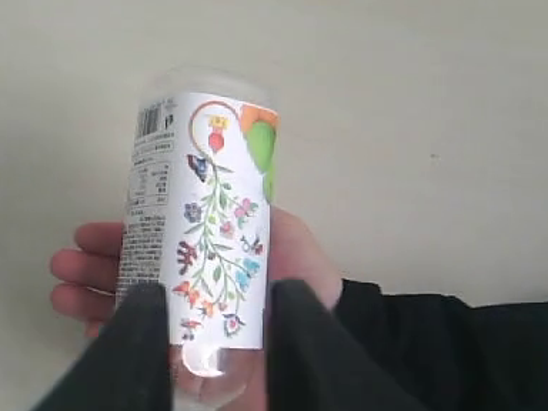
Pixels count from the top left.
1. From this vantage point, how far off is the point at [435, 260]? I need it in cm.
45.6
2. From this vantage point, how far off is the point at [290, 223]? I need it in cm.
36.2
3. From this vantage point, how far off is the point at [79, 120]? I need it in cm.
44.6
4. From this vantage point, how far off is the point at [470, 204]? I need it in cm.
47.1
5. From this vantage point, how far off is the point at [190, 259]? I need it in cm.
26.3
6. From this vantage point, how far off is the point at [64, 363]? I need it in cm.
40.3
